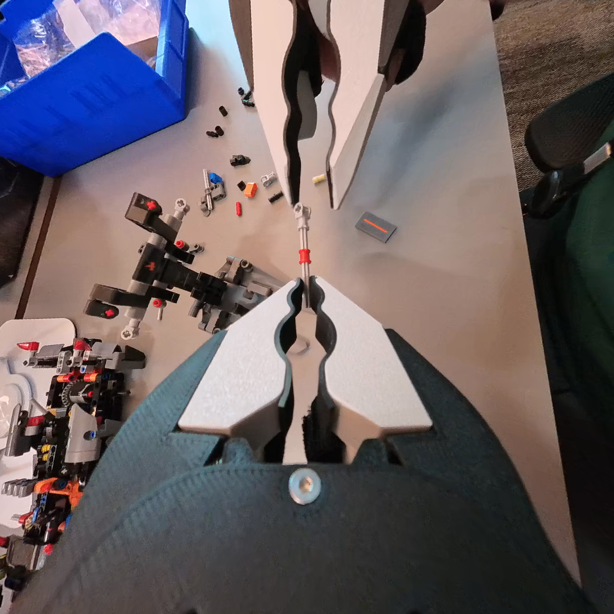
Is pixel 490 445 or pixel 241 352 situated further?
pixel 241 352

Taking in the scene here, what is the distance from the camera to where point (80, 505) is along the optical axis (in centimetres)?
5.0

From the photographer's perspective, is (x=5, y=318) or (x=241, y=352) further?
(x=5, y=318)

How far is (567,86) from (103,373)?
1.526 m

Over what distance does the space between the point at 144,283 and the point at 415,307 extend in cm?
19.1

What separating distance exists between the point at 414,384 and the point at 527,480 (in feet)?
0.512

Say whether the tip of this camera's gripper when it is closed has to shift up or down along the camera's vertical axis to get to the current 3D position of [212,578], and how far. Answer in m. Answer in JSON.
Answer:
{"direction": "down", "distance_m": 0.056}

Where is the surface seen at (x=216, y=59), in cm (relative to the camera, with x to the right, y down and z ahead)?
(-12.2, -33.2, 34.7)

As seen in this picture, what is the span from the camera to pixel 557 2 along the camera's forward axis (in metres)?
0.968

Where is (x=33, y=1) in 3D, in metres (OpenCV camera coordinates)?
(-0.380, -0.425, 0.358)

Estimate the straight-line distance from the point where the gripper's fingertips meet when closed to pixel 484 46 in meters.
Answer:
0.276

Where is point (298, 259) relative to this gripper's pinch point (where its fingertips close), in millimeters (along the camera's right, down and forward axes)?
(-8, -29, 89)

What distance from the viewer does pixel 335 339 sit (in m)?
0.091

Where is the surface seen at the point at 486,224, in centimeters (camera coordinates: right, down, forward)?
(13.6, -6.3, 19.5)

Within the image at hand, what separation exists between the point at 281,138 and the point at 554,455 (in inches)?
9.70

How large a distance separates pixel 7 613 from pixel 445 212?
483 mm

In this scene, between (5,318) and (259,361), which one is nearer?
(259,361)

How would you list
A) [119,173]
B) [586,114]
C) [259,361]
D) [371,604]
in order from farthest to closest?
1. [119,173]
2. [586,114]
3. [259,361]
4. [371,604]

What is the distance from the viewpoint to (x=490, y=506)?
5.0 cm

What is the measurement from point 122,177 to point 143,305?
0.296 m

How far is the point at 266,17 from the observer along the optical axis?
0.423ft

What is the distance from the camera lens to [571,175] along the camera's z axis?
0.514 ft

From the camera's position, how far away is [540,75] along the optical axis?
36.61 inches

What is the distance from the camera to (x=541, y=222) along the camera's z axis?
0.666ft

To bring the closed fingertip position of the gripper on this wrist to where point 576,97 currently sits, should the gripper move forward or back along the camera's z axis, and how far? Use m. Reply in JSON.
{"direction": "forward", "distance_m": 0.094}

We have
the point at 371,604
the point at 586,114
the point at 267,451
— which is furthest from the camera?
the point at 586,114

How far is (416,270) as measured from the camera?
8.05 inches
